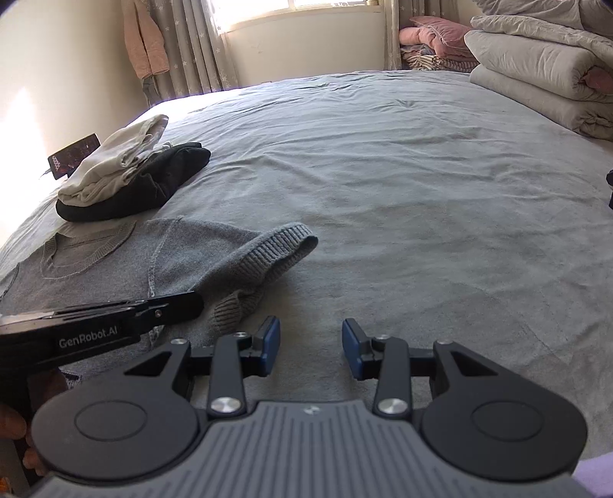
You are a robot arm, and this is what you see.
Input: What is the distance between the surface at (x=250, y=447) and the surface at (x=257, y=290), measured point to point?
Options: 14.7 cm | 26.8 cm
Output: 14.7 cm
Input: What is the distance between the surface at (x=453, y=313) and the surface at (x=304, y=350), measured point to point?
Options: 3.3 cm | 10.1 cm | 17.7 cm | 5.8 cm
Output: 10.1 cm
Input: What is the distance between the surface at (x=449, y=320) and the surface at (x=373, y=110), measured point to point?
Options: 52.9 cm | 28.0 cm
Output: 52.9 cm
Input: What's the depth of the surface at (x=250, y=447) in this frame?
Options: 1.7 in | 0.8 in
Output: 1.7 in
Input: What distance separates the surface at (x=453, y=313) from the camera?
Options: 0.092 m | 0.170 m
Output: 0.170 m
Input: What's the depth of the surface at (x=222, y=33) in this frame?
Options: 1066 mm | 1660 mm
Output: 1660 mm
